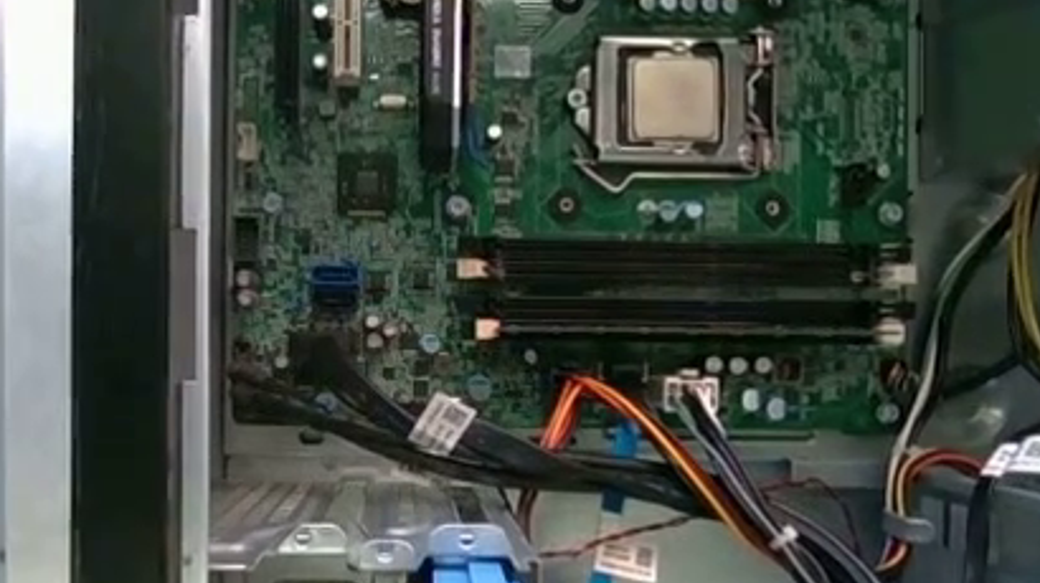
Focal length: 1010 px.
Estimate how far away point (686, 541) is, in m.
0.381
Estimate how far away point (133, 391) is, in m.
0.203
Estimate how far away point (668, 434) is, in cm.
31.3
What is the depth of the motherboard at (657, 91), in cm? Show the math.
Actual size ≈ 24.2 cm
Edge pixels: (235, 85), (907, 96)
Size in pixels = √((907 - 235)² + (96 - 85)²) = 672 px
Depth = focal length · actual size / size in pixels = 1010 · 24.2 / 672 = 36.4 cm
